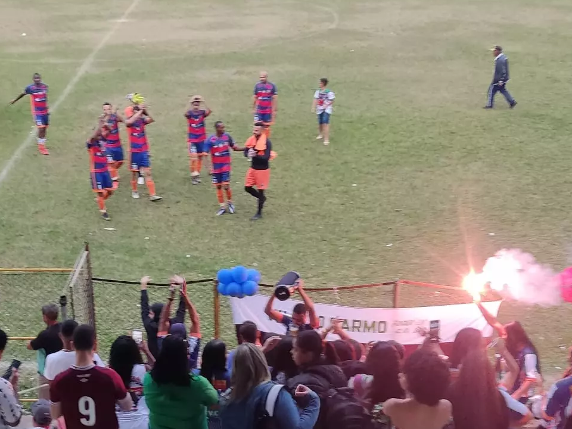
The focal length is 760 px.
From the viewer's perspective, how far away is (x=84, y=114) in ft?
60.8

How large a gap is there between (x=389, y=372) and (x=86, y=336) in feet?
6.30

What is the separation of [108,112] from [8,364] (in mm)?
5811

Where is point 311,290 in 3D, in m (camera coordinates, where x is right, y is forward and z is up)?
(0.28, 8.40, -0.84)

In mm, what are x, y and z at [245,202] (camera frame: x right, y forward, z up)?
(-720, 13424, 205)

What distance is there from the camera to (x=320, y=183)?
1420 centimetres

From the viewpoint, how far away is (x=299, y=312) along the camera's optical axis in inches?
272

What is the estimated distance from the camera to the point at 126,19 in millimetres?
29510

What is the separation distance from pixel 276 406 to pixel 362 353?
10.2ft

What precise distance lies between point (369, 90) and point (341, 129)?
360cm

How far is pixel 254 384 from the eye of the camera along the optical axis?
15.2 ft

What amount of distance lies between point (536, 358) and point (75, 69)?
18.9 metres

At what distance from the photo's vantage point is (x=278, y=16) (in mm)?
29556

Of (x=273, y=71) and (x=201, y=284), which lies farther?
(x=273, y=71)

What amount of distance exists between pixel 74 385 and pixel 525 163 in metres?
12.1

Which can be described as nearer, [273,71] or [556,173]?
[556,173]

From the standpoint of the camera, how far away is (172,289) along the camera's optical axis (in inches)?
258

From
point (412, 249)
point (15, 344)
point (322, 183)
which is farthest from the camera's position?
point (322, 183)

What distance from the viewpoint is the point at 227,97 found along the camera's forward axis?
64.9 ft

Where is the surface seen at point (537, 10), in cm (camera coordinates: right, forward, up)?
(967, 2953, 786)

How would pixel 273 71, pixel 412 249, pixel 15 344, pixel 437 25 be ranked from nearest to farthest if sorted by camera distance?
pixel 15 344, pixel 412 249, pixel 273 71, pixel 437 25

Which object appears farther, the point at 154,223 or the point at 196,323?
the point at 154,223

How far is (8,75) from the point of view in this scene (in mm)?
21668
